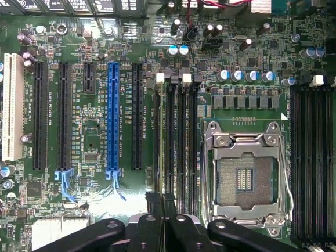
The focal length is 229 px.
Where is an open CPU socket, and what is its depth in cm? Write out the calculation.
Position in the image: (245, 174)
Endpoints: (201, 178), (287, 178)
Apparent size = 287 - 201 = 86 px
Real size ≈ 7.8 cm
Depth = focal length * real size / apparent size = 229 * 7.8 / 86 = 20.8 cm
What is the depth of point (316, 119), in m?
0.207
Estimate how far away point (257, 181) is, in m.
0.202
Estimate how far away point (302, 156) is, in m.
0.206
